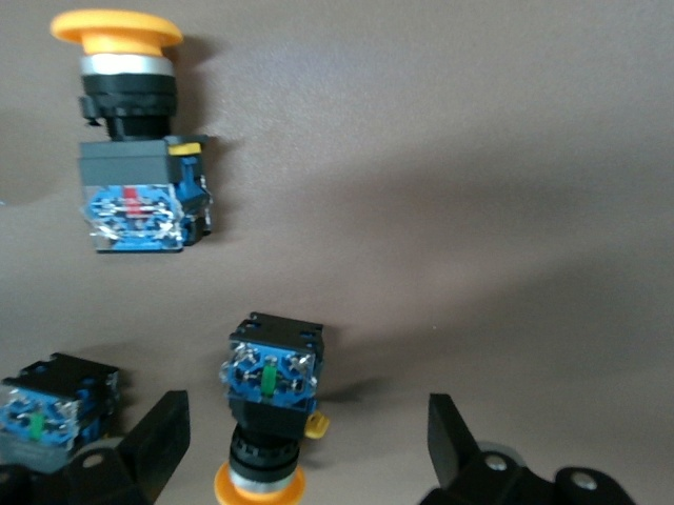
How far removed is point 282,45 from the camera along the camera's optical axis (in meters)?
0.15

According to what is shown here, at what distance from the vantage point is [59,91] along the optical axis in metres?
0.17

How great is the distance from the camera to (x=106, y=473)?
0.332 feet

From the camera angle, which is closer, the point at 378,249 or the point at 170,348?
the point at 378,249

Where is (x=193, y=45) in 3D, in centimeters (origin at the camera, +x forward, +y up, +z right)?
(15.5, 8.0, -5.6)

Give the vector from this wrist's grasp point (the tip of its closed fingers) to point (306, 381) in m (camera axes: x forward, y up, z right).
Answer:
(-0.011, 0.012, -0.001)

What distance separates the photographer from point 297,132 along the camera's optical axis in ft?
0.52

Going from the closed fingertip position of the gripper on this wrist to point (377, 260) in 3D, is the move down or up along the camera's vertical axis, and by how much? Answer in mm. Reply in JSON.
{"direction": "up", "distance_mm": 57}

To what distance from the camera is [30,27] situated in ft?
0.53

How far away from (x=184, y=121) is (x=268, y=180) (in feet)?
0.13

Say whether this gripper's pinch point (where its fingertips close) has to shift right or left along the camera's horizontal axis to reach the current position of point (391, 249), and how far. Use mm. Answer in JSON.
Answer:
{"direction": "right", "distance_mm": 32}

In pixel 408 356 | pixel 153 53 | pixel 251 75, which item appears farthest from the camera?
pixel 408 356

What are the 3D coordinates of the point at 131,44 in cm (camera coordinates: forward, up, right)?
(13.0, 6.8, -6.7)

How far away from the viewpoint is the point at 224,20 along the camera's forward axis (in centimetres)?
15.2

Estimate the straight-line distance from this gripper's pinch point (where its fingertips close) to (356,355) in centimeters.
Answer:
2.8

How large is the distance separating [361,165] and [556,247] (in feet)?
0.27

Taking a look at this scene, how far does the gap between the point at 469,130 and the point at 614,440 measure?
14.7cm

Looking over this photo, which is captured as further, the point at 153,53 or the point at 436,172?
the point at 436,172

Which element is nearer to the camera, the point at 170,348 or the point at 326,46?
the point at 326,46

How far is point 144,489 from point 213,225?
3.84 inches

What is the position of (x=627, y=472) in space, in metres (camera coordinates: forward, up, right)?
(0.178, -0.096, 0.126)

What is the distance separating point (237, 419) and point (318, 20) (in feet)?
0.50

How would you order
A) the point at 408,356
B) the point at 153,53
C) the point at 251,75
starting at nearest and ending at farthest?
the point at 153,53 → the point at 251,75 → the point at 408,356

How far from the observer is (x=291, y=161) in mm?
162

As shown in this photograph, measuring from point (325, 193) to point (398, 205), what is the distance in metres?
0.03

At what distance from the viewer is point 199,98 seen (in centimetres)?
16.0

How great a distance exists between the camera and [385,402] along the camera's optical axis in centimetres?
18.2
